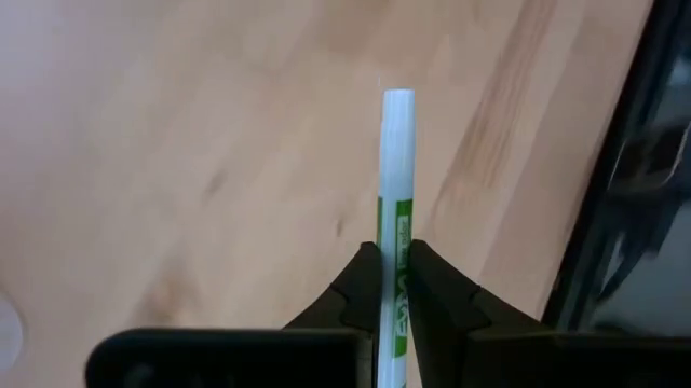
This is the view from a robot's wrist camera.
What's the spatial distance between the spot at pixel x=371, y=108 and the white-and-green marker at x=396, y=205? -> 0.163 m
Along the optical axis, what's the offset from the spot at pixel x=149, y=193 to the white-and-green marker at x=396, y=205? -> -0.128 m
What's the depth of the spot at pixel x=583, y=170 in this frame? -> 0.248 m
